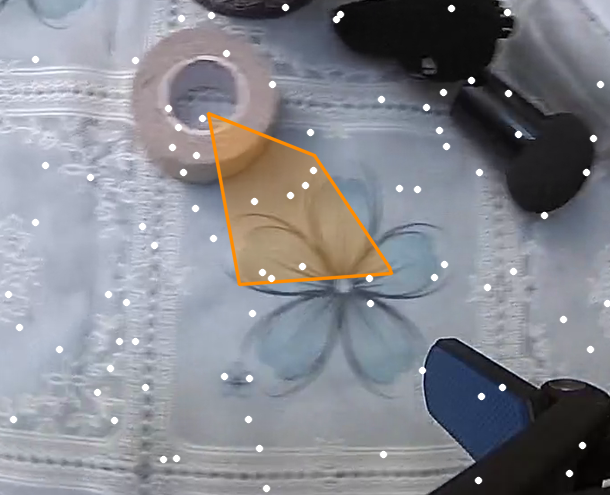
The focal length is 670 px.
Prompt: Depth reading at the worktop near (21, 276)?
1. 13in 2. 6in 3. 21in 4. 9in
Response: 4.

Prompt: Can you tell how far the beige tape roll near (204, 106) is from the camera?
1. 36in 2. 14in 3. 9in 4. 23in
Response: 3.

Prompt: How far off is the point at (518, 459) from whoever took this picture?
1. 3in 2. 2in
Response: 1.

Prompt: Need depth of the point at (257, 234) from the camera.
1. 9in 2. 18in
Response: 1.

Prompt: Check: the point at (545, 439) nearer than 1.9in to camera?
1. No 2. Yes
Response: 1.

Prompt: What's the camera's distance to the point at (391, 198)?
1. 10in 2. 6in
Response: 1.

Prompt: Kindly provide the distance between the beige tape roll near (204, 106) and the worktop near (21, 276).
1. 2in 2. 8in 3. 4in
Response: 3.

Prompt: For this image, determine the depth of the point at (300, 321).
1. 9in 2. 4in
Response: 1.

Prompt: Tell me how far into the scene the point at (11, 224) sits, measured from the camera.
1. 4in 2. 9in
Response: 2.

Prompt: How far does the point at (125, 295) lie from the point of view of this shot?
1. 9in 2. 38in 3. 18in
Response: 1.

